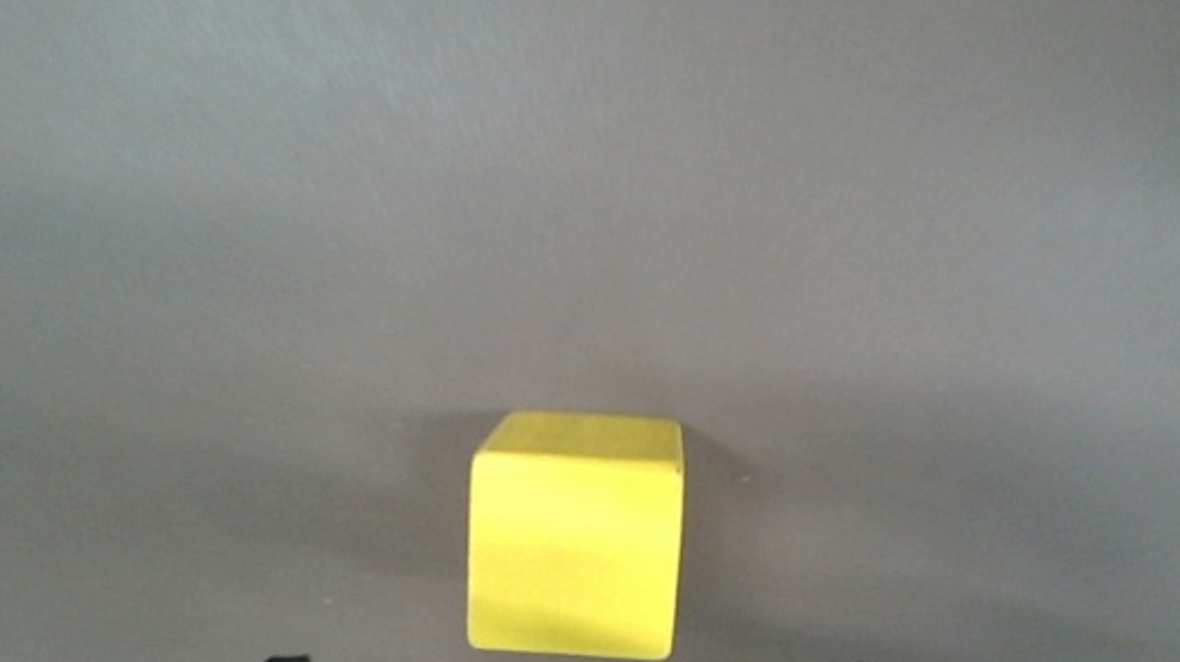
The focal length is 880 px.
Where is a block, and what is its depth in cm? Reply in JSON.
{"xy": [577, 532], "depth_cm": 20.6}
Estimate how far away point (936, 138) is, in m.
0.234
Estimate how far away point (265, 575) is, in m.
0.258
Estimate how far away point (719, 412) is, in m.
0.247
